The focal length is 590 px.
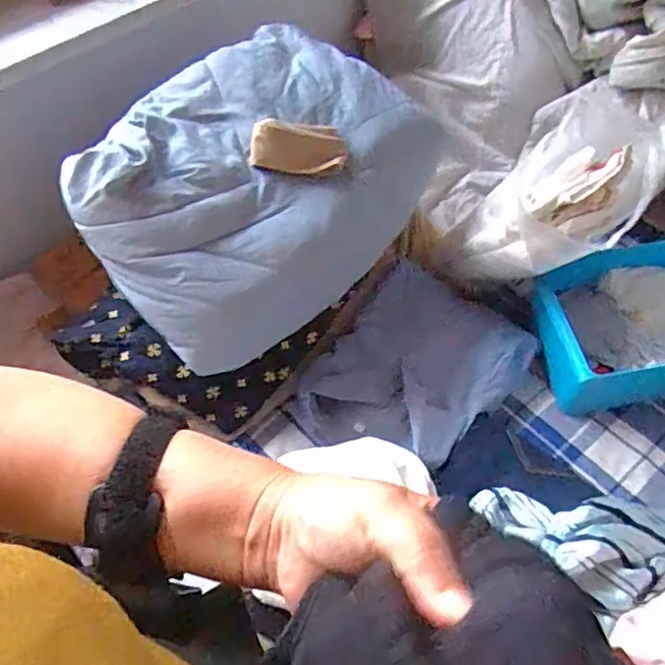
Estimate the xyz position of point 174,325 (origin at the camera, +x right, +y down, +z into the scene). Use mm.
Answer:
(-173, -8, 650)

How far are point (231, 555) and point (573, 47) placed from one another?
0.987m

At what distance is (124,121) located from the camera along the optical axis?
2.159ft

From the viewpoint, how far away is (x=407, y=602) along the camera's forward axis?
212 mm

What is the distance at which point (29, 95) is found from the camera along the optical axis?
2.478 feet

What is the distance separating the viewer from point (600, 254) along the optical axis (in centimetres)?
84.6

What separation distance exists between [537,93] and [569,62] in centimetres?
6.5

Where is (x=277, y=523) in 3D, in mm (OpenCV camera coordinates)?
(-24, 85, 263)

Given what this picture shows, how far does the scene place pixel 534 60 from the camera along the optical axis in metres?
0.981

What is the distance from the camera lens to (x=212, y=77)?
27.55 inches

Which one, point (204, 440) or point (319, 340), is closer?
point (204, 440)

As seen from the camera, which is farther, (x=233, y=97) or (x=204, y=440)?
(x=233, y=97)

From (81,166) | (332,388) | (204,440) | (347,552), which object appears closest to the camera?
(347,552)

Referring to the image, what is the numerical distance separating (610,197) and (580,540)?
1.314ft

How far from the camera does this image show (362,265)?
2.526 feet

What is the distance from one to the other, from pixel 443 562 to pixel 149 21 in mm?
845

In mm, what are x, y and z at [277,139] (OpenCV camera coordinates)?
(-63, -223, 686)

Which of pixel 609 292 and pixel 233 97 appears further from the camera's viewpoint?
pixel 609 292

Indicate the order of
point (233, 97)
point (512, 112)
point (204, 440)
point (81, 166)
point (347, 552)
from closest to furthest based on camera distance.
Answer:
1. point (347, 552)
2. point (204, 440)
3. point (81, 166)
4. point (233, 97)
5. point (512, 112)

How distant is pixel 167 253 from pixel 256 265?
9.5cm

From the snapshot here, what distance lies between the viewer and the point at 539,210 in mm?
709

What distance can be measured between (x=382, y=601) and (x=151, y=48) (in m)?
0.846

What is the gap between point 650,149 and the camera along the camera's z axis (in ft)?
2.295
